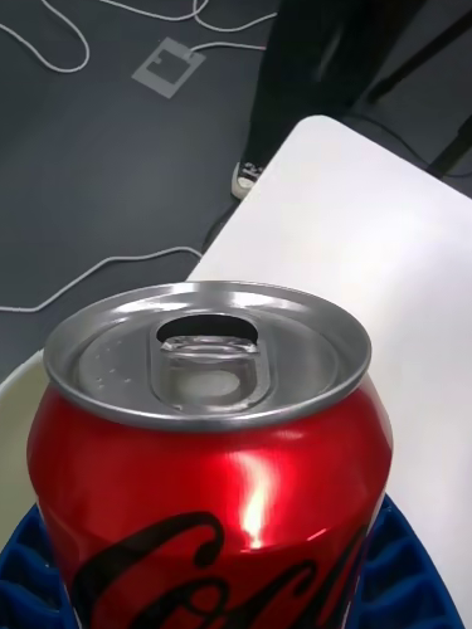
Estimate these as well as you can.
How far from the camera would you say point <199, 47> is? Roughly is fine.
1.6 m.
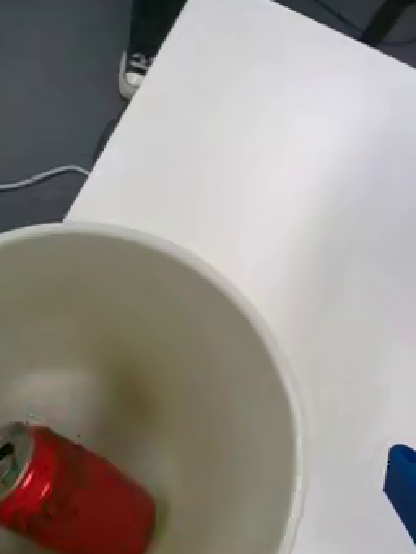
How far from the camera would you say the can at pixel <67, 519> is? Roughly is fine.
0.3 m.
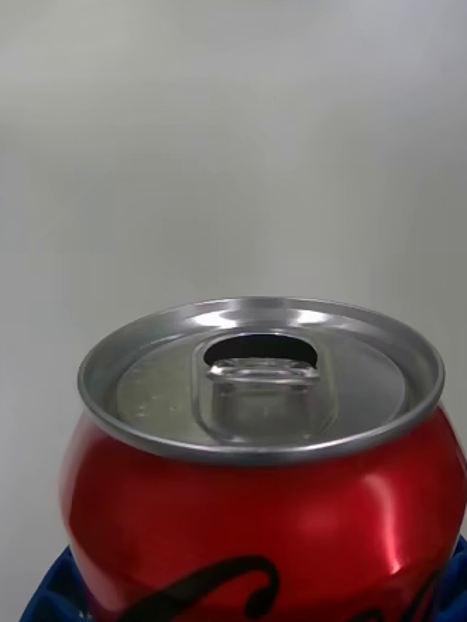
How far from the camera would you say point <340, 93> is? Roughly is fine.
0.5 m.
